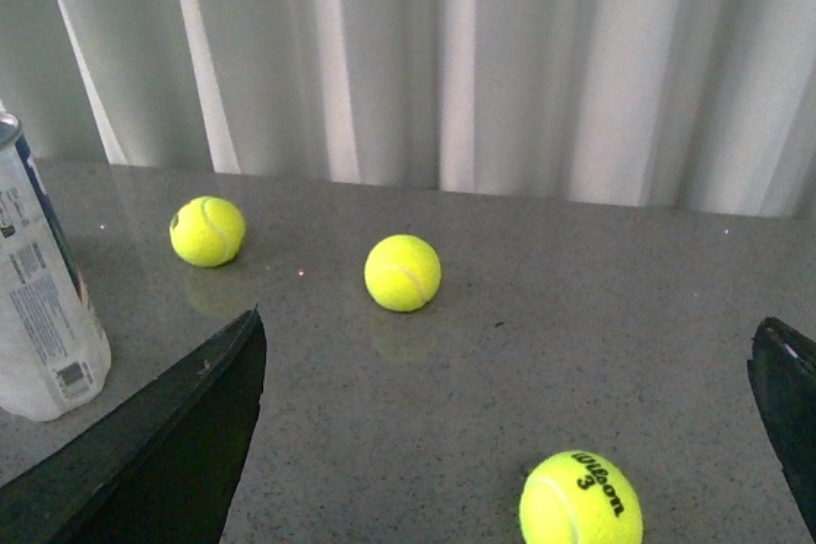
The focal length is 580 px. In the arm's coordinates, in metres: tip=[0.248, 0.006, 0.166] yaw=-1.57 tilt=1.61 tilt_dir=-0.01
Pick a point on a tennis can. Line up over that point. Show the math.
Tennis can: pixel (34, 297)
Spot straight below the gripper: below the picture
Offset right in the picture ≈ -0.275 m
Offset up in the picture ≈ 0.218 m
Picture right, in the arm's axes = (cos(yaw), sin(yaw)) = (cos(-1.57), sin(-1.57)) = (0.001, -1.000)
Picture up, in the arm's axes = (-sin(yaw), cos(yaw)) = (1.000, 0.001)
Move = offset right · picture right + offset up · picture up = -0.275 · (0.001, -1.000) + 0.218 · (1.000, 0.001) = (0.218, 0.275) m
Target = tip + move = (0.248, 0.006) + (0.218, 0.275) = (0.466, 0.281) m
Distance to move = √(0.218² + 0.275²) = 0.351 m
Lined up before moving (within 0.02 m)? 0.351 ≥ 0.02, so no
